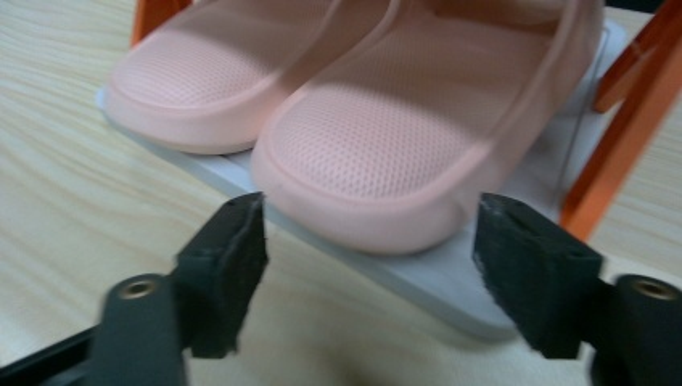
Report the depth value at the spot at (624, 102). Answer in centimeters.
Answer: 11.7 centimeters
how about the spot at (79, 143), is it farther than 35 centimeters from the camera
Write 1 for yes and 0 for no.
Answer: 0
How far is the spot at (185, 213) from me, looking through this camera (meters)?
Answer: 0.152 meters
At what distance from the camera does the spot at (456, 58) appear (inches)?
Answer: 6.3 inches
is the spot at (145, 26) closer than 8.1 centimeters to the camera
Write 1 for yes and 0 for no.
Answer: 0
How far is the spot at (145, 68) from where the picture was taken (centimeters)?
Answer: 15.3 centimeters
